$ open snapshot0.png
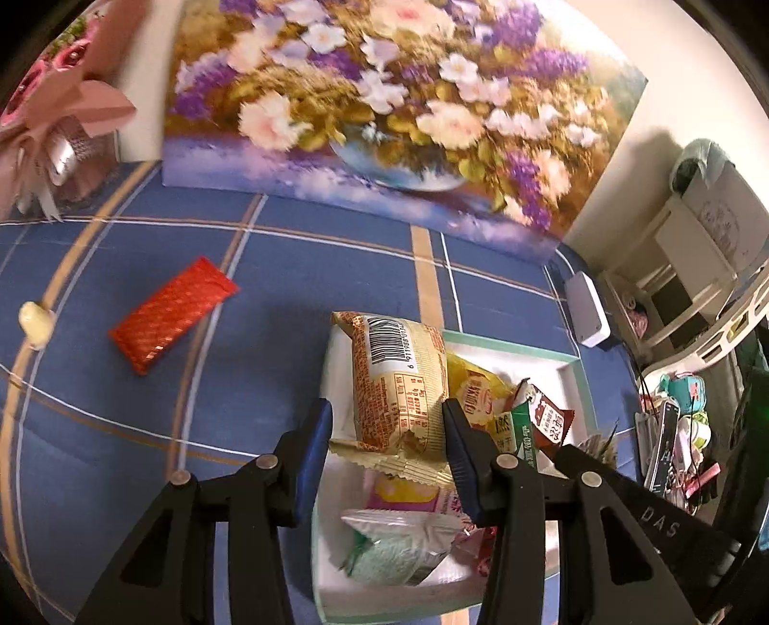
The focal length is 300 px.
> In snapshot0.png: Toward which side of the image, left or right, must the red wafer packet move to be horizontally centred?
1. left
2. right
2
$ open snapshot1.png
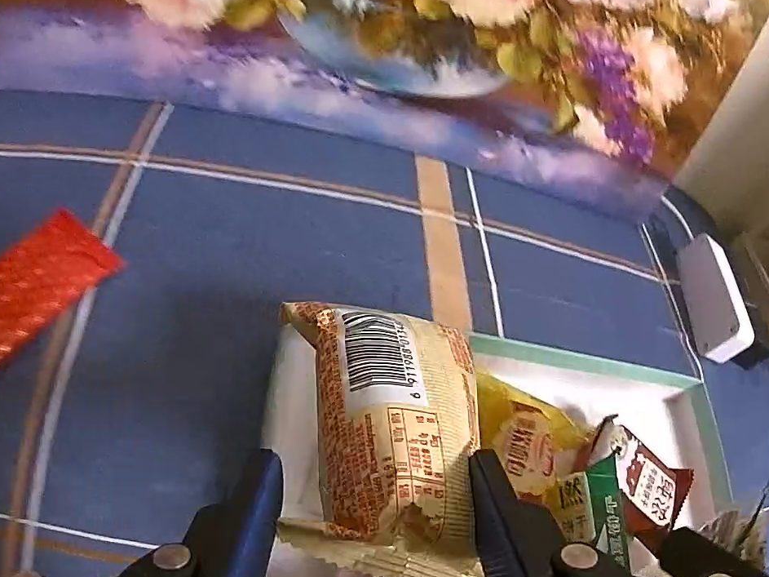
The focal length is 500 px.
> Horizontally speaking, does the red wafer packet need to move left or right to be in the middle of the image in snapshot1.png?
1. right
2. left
1
